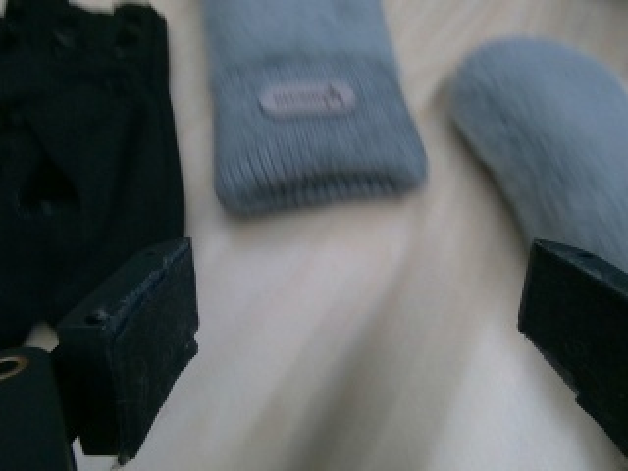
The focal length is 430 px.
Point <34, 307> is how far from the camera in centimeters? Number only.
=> 14.1
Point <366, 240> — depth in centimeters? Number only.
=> 17.4
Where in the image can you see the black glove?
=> <53, 167>
